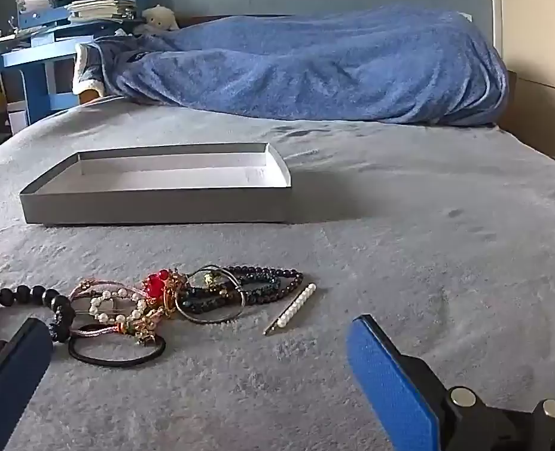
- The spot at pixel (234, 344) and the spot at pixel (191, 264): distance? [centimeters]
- 10 cm
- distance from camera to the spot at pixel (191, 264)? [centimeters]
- 30 cm
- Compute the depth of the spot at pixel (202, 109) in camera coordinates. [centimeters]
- 106 cm
